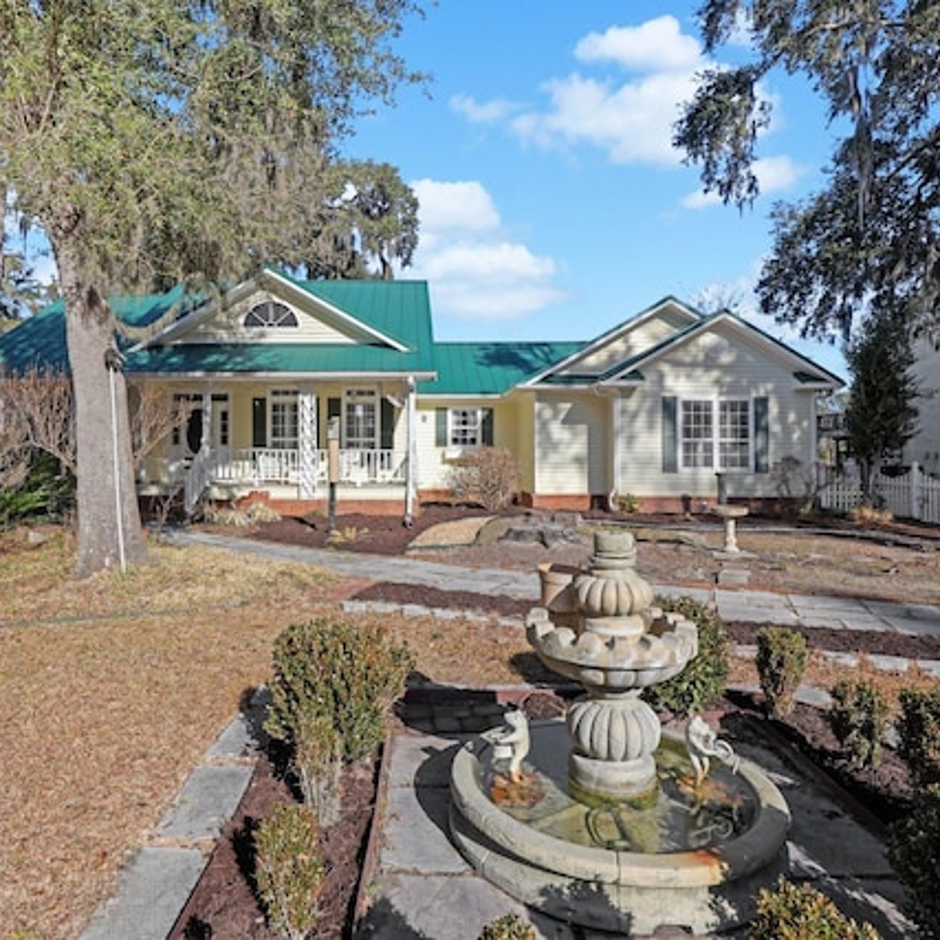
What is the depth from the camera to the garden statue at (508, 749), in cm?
339.5
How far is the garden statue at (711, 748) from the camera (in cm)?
339.8
